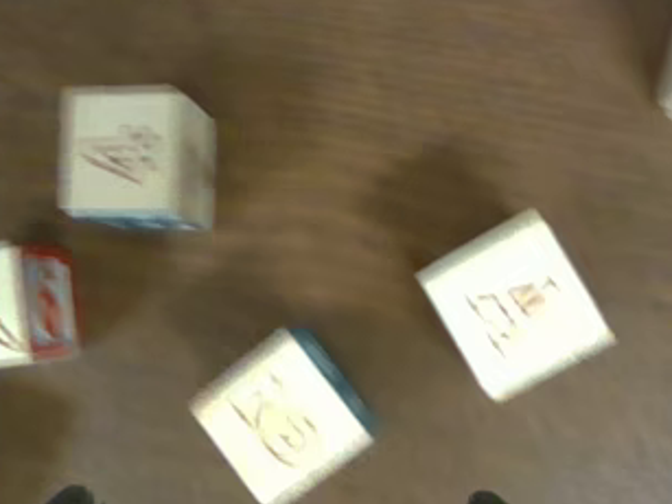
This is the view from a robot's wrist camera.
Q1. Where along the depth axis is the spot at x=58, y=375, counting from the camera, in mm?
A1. 199 mm.

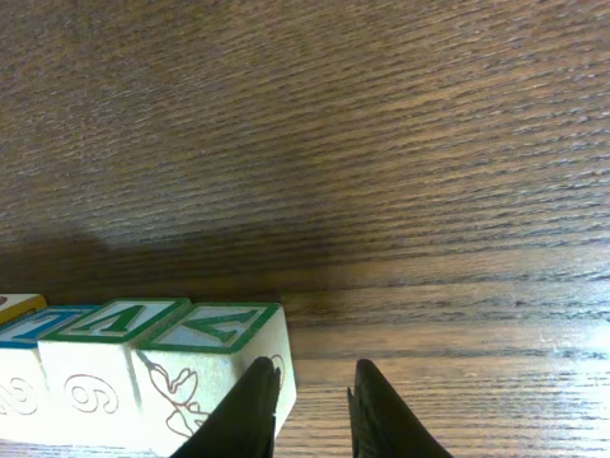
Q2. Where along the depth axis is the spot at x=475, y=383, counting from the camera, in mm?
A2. 106 mm.

